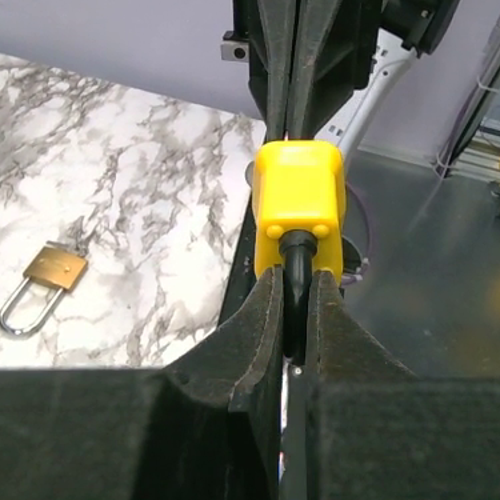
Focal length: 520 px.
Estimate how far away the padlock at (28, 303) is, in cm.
57.1
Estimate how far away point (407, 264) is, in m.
0.784
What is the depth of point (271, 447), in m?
0.066
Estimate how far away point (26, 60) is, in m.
0.868
